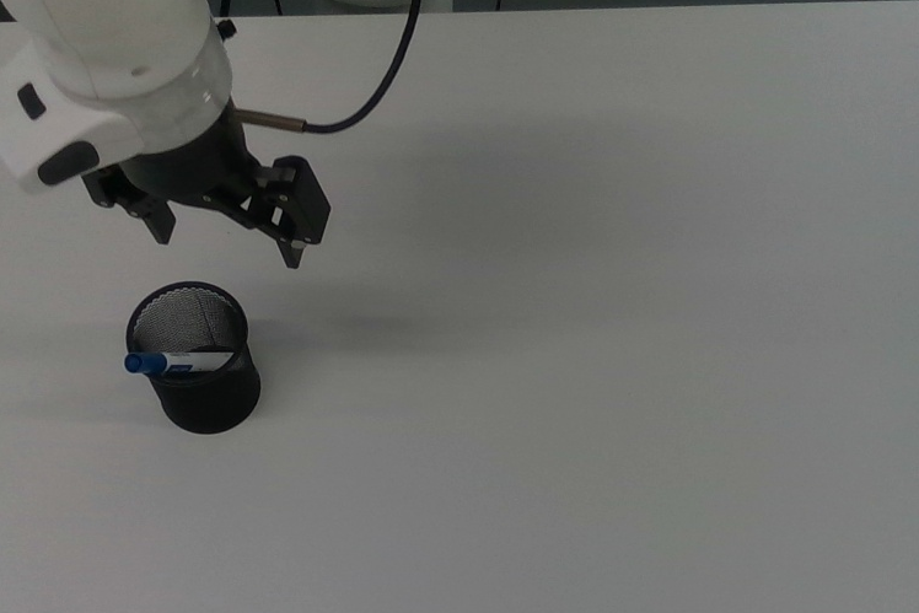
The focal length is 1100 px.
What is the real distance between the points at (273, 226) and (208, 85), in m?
0.14
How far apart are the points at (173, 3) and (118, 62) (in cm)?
3.8
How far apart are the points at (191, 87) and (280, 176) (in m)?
0.10
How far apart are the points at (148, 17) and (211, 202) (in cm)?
17.0
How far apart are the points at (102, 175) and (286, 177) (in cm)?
12.3
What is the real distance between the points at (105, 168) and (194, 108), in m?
0.14
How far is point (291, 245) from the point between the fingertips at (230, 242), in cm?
5.8
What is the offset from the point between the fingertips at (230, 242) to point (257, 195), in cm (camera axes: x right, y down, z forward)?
3.0, -2.0, -6.0
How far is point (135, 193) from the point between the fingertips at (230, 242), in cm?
7.1
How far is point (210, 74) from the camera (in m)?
0.56
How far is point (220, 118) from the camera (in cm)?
60.8
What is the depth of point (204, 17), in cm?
54.3
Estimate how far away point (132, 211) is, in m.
0.71
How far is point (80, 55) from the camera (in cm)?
50.9
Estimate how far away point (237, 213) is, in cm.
67.1
